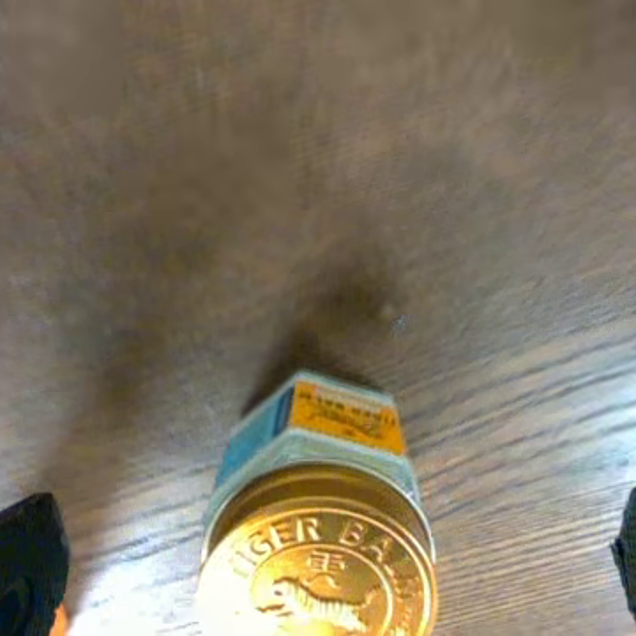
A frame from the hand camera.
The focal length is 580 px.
<question>I'd like the distance from the camera to the tiger balm jar. Report lengths in centimeters. Format: JSON</question>
<answer>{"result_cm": 9.1}</answer>
<question>Is the tiger balm jar left or right of the gripper, and by how much? Report lengths in centimeters. Format: JSON Positive means left.</question>
<answer>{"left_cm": 0.4}</answer>
